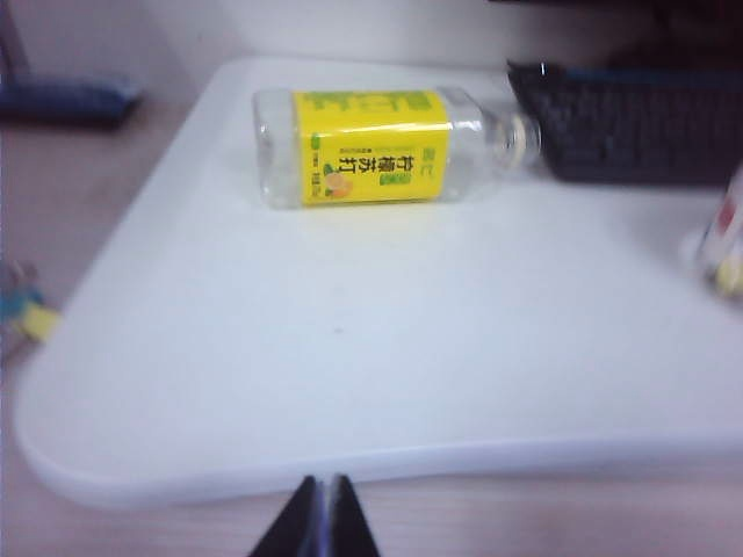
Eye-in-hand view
right of the claw: the box located at (725,237)? Return a boolean.
=> true
The yellow label located at (372,146) — how much sideways and how much up or down to line up?
=> 0.002 metres to the right and 0.002 metres up to line up with the yellow label located at (372,146).
how far till the fingertips are even with the box located at (725,237)
=> About 0.192 metres.
